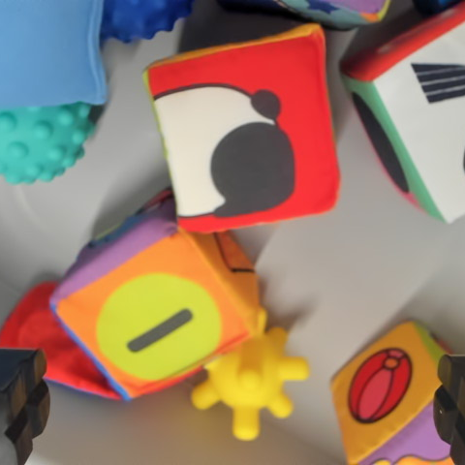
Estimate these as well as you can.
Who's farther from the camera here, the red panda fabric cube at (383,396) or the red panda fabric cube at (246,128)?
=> the red panda fabric cube at (383,396)
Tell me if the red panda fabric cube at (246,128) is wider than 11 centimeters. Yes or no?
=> no
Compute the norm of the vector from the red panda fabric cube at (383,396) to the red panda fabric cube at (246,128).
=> around 18.2 centimeters
